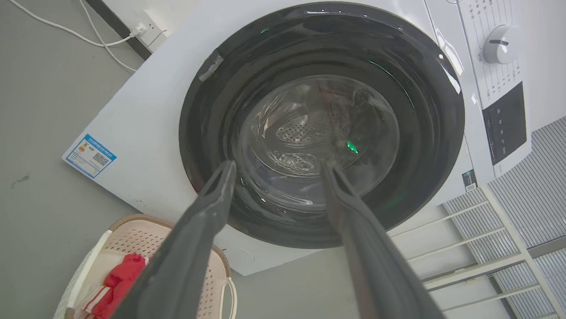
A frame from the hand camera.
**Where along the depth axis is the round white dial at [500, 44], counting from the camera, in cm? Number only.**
32.2

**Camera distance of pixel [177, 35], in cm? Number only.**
31.6

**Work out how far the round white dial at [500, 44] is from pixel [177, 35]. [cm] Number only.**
50.3

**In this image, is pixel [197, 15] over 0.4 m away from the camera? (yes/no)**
No.

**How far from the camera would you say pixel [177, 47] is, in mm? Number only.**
325

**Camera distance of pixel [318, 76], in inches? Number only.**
13.8

